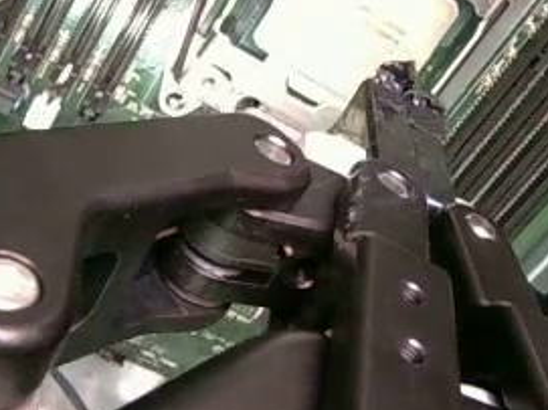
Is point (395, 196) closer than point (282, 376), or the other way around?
point (282, 376)

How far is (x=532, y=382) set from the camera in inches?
3.51

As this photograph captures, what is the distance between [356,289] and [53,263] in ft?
0.111

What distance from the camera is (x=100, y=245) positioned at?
9.2 cm

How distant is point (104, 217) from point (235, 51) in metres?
0.129

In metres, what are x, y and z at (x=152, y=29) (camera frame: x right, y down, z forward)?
(-0.032, -0.047, 0.213)

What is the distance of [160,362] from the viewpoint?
0.279m

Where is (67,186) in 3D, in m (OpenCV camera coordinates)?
(-0.022, -0.002, 0.087)

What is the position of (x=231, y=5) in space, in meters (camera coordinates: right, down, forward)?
(-0.011, -0.052, 0.207)

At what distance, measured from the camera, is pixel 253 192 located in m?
0.107

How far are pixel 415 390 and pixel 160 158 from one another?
1.68 inches

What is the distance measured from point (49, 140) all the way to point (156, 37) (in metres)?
0.128

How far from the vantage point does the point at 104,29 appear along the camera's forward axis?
213 millimetres

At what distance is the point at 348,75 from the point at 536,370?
0.133 meters

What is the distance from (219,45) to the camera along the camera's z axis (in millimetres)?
210

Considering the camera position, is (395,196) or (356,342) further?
(395,196)

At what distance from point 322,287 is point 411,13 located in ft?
0.378

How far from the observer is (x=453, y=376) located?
84 millimetres

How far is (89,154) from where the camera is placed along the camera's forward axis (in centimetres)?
9.4

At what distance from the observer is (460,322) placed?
0.358 feet
